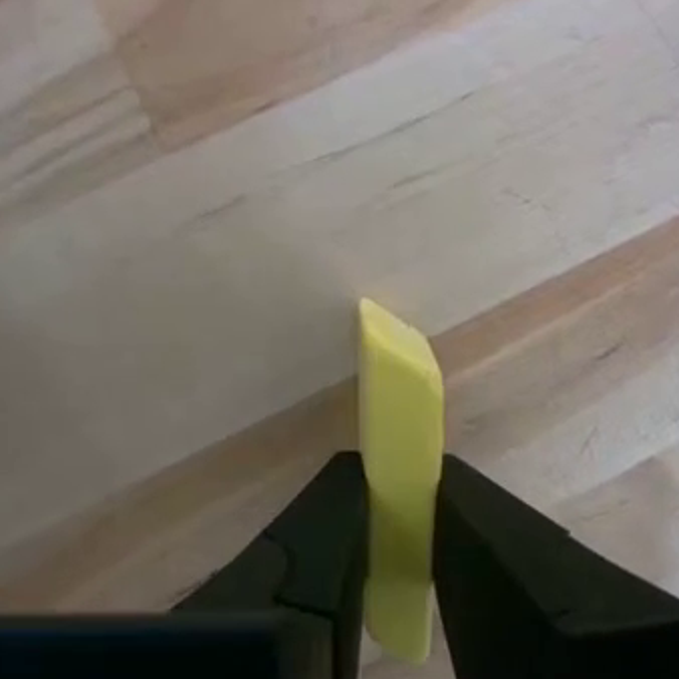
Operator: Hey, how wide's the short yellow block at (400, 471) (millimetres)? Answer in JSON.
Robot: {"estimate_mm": 10}
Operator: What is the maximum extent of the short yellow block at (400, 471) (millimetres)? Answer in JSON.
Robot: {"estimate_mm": 53}
